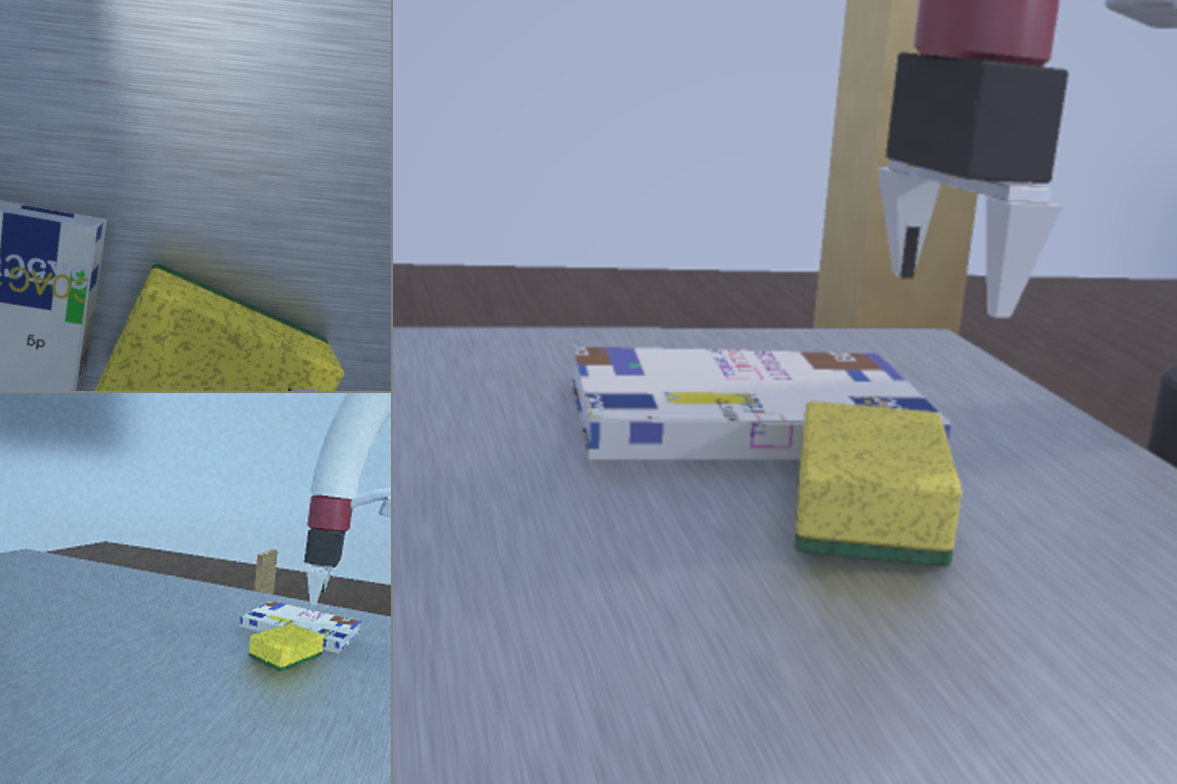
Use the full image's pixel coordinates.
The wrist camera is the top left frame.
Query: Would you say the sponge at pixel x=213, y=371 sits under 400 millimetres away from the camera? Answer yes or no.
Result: Yes
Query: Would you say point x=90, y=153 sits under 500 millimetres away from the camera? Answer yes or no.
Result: Yes
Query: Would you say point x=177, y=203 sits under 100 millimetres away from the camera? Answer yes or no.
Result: No
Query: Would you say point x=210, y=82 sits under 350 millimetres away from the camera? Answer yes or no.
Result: Yes
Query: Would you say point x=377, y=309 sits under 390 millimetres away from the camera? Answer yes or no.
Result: Yes
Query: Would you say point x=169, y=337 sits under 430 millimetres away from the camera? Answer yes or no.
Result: Yes
